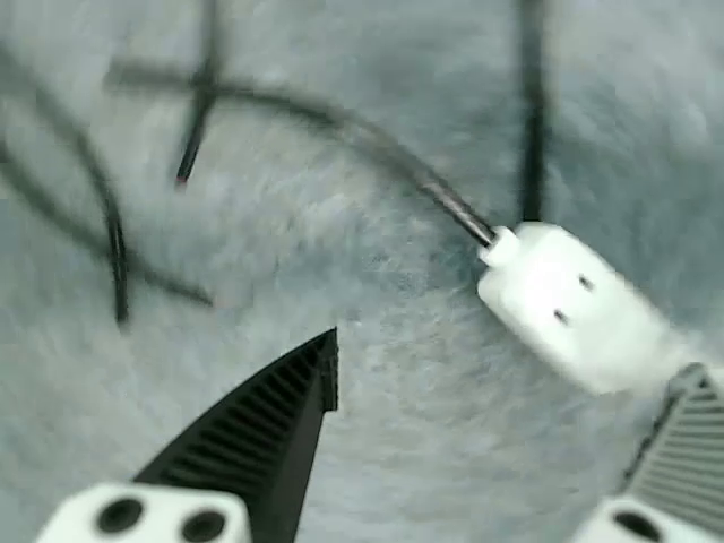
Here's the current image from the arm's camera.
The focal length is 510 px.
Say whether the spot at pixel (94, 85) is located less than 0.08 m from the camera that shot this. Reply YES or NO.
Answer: NO.
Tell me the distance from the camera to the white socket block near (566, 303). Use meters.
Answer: 0.144
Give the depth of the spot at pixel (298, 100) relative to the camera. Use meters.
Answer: 0.145
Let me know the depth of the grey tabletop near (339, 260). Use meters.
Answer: 0.163
